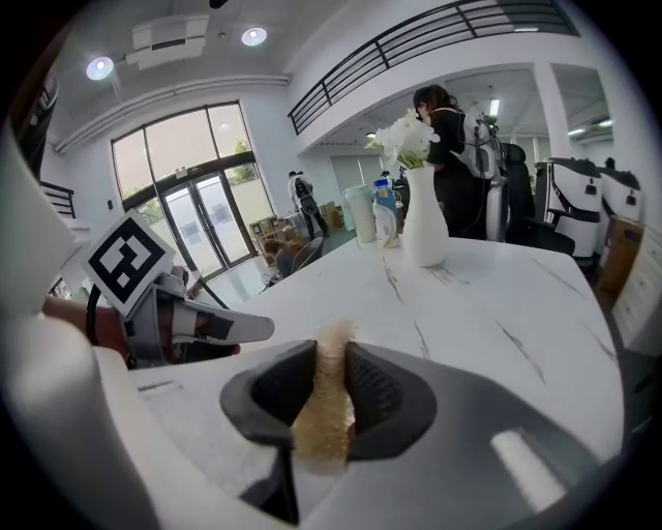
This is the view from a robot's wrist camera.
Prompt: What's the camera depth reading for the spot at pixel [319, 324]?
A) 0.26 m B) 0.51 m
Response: A

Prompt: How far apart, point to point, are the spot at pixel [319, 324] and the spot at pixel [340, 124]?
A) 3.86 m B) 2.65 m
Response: A

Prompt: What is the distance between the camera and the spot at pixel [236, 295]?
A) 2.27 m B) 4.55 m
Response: A

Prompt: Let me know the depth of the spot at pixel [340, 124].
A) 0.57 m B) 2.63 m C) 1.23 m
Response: B

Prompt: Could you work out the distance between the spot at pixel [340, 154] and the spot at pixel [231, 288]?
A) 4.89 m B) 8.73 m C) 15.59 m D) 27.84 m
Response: A

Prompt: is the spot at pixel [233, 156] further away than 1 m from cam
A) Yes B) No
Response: A

